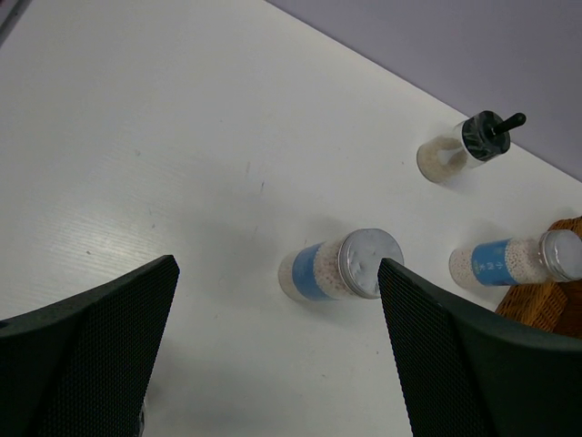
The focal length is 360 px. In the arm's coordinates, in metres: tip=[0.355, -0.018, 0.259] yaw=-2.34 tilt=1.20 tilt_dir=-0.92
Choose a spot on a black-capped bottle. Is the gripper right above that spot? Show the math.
Black-capped bottle: pixel (459, 150)
Spot straight below the gripper: (195, 300)
Error right in the picture ~ 0.308 m
Error up in the picture ~ 0.198 m
Picture right, in the arm's axes = (cos(yaw), sin(yaw)) = (cos(-2.34), sin(-2.34)) = (-0.696, -0.718)
Picture up, in the arm's axes = (-sin(yaw), cos(yaw)) = (0.718, -0.696)
Move = error right * picture right + error up * picture up = 0.308 * (-0.696, -0.718) + 0.198 * (0.718, -0.696) = (-0.072, -0.359) m
Target = tip + move = (0.355, -0.018) + (-0.072, -0.359) = (0.283, -0.377) m
Length of the move = sqrt((-0.072)**2 + (-0.359)**2) = 0.366 m
Lined up (within 0.02 m)? 0.366 >= 0.02, so no
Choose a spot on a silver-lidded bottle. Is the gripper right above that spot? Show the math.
Silver-lidded bottle: pixel (336, 266)
Spot straight below the gripper: (195, 300)
Error right in the picture ~ 0.093 m
Error up in the picture ~ 0.023 m
Picture right, in the arm's axes = (cos(yaw), sin(yaw)) = (cos(-2.34), sin(-2.34)) = (-0.696, -0.718)
Picture up, in the arm's axes = (-sin(yaw), cos(yaw)) = (0.718, -0.696)
Move = error right * picture right + error up * picture up = 0.093 * (-0.696, -0.718) + 0.023 * (0.718, -0.696) = (-0.048, -0.083) m
Target = tip + move = (0.355, -0.018) + (-0.048, -0.083) = (0.307, -0.101) m
Length of the move = sqrt((-0.048)**2 + (-0.083)**2) = 0.096 m
Lined up (within 0.02 m)? 0.096 >= 0.02, so no
